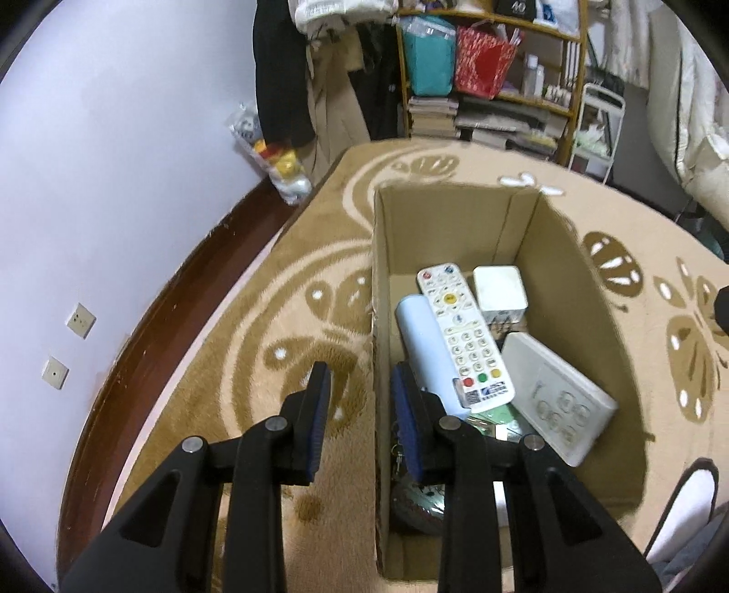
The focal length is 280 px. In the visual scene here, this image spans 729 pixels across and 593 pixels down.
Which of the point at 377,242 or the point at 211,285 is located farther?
the point at 211,285

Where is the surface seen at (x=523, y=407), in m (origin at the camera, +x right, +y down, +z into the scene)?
(0.118, 0.079, 0.169)

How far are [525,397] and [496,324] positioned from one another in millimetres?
79

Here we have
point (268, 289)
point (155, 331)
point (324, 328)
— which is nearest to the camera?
point (324, 328)

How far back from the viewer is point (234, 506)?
1.74 inches

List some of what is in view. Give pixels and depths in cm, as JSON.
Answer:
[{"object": "white square box", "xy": [499, 289], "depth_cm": 22.8}, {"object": "cardboard box", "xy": [560, 274], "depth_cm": 17.5}, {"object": "pale blue cylinder", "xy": [422, 342], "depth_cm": 20.4}, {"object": "carpet", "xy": [282, 292], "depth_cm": 31.0}, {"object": "white remote control", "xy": [463, 333], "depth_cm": 21.9}]

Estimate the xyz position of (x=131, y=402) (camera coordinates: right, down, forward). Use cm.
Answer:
(-82.0, 37.4, 70.3)

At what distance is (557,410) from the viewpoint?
0.14 m

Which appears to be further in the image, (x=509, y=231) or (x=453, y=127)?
(x=453, y=127)

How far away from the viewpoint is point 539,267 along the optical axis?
206 millimetres

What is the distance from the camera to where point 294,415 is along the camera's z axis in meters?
0.08

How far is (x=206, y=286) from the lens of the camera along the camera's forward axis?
3.163 ft

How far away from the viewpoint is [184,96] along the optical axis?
62.5cm

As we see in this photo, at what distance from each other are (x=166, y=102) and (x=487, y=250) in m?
1.02

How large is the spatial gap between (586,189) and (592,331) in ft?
1.31

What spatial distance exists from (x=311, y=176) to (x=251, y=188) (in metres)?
0.29

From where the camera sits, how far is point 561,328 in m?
0.18

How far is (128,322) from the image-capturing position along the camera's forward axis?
72.5 cm
